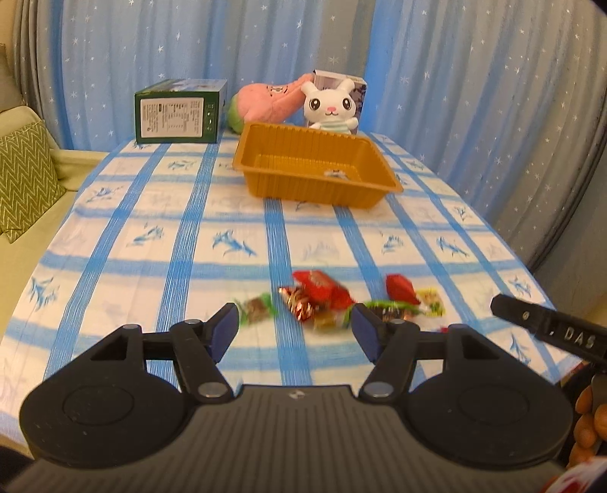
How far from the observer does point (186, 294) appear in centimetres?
28.8

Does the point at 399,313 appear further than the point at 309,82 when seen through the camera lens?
No

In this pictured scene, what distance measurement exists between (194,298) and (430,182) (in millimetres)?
592

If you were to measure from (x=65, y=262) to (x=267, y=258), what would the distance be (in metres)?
0.274

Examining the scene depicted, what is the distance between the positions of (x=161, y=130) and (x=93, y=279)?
0.427 meters

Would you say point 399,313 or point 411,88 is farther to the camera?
point 411,88

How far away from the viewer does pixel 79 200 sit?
36.7 cm

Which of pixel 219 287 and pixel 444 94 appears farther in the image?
pixel 444 94

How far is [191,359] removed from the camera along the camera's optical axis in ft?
0.235

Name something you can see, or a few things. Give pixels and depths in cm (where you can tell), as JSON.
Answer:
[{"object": "green-ended candy", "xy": [258, 309], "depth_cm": 27.4}, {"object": "zigzag cushion", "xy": [23, 178]}, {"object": "red packet", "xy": [323, 288], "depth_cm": 26.9}, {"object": "pink plush", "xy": [266, 101], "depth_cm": 63.8}, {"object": "orange plastic tray", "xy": [315, 190], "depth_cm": 44.3}, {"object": "white bunny plush", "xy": [330, 106], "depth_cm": 59.3}]

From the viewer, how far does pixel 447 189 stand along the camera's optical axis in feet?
2.040

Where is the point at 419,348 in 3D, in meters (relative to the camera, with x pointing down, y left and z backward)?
(0.036, -0.041, -0.083)

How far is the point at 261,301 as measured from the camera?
0.924ft

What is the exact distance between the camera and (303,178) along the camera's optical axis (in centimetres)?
41.1

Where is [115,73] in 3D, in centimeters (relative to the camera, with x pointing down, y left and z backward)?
(-67.0, 72.6, -81.9)

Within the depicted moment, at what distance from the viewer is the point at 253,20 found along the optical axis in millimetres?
702

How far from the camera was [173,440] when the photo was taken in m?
0.041

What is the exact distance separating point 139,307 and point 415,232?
424mm
